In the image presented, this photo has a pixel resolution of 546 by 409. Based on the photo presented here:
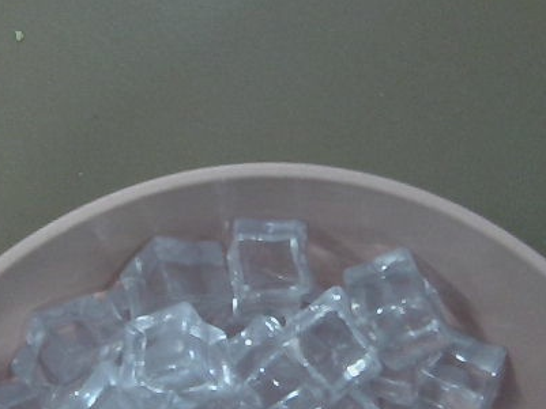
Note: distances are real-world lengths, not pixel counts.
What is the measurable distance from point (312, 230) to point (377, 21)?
13.3 cm

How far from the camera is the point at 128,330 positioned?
168 millimetres

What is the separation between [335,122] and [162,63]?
7.4 centimetres

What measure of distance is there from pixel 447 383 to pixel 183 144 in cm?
13.3

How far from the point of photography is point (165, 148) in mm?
250

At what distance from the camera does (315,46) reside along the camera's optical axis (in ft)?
0.881

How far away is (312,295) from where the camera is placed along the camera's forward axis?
183 millimetres

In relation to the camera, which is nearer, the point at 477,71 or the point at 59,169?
the point at 59,169

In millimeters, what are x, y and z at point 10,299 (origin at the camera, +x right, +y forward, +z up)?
(-65, 152, -24)

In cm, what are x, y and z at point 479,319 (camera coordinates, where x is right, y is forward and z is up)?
(6.0, 18.7, -3.4)

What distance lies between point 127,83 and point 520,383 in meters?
0.178

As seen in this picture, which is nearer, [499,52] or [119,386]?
[119,386]

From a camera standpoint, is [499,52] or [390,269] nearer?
[390,269]

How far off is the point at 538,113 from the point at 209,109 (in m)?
0.137

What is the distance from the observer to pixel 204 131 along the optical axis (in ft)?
0.833

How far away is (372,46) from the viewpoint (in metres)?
0.272

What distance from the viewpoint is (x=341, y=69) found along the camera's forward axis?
26.8 centimetres

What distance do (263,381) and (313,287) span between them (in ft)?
0.100

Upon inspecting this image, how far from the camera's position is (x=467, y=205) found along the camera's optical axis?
10.34 inches

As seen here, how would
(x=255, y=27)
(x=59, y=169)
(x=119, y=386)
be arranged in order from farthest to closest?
(x=255, y=27)
(x=59, y=169)
(x=119, y=386)

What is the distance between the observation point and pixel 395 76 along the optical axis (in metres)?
0.271

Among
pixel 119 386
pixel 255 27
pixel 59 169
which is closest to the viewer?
pixel 119 386

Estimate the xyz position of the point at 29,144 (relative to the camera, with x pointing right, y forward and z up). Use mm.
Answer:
(-95, 243, 24)
